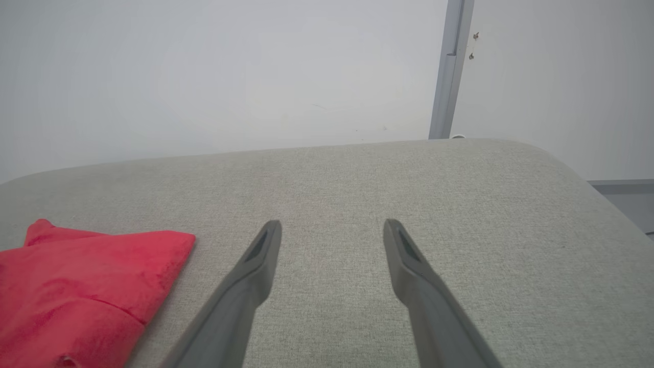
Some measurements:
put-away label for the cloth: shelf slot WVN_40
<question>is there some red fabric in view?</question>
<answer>yes, there is</answer>
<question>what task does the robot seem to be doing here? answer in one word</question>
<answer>folding</answer>
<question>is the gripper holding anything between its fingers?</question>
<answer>no, it's empty</answer>
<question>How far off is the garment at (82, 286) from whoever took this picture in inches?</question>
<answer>7.0 inches</answer>
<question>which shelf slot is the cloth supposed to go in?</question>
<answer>the cloth should go in shelf slot WVN_40.</answer>
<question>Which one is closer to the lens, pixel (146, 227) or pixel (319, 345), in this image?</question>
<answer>pixel (319, 345)</answer>
